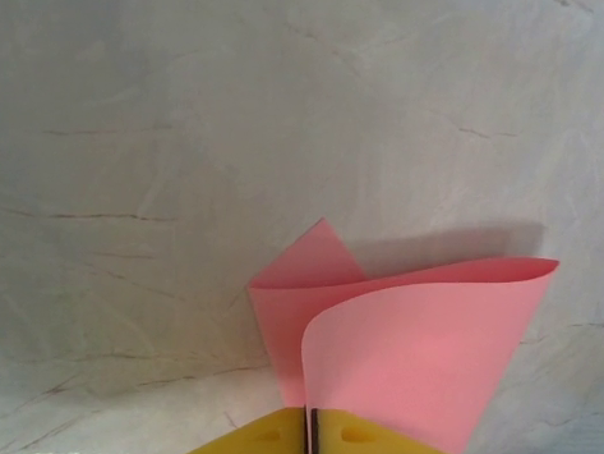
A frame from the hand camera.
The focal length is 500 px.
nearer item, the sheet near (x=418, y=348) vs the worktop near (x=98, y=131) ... the worktop
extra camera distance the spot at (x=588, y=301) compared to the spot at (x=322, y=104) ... 7.8 centimeters
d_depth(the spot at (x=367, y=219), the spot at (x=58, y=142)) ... 3.1 centimeters
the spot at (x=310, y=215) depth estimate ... 8.9 centimeters
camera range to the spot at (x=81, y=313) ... 7.7 centimeters
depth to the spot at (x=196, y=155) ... 7.4 centimeters
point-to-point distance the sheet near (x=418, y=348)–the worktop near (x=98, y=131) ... 8.4 centimeters
